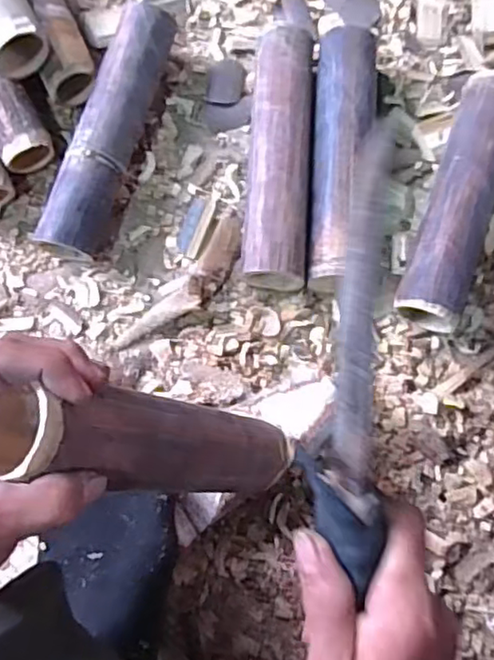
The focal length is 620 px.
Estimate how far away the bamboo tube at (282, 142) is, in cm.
62.5
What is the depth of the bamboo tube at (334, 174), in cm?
61.9
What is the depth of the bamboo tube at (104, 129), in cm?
62.2
